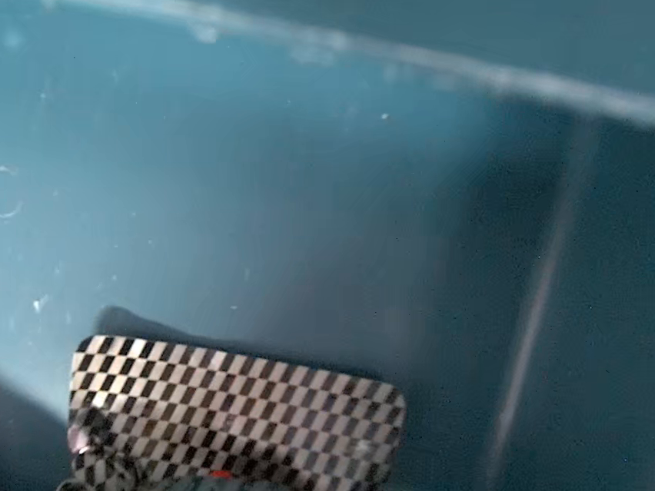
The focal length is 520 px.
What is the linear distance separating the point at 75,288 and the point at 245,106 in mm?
49

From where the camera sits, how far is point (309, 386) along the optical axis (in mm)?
100

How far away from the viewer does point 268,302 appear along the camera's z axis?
0.107 metres

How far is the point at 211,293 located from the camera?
0.343 ft

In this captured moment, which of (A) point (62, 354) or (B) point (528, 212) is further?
(B) point (528, 212)

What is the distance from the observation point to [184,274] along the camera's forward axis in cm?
10.3

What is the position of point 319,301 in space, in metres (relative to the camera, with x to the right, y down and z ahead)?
(-0.003, 0.011, 0.110)

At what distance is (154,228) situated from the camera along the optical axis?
102 mm

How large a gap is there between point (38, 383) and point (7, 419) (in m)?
0.010

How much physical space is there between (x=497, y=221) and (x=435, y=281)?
0.016 metres

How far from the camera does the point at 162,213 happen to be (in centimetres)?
10.2

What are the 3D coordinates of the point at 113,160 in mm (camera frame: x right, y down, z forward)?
(-43, -16, 100)

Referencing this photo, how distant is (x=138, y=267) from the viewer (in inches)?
3.98

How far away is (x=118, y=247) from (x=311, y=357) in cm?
4.6

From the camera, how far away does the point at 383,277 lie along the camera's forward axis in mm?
113

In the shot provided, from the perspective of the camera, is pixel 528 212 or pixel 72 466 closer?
pixel 72 466

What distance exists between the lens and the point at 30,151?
3.79 inches

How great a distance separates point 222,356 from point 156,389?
1.4 centimetres

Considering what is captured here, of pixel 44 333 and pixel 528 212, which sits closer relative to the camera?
pixel 44 333

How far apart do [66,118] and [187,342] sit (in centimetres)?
4.9

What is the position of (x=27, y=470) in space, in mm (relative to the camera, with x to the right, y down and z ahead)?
(-63, 44, 93)
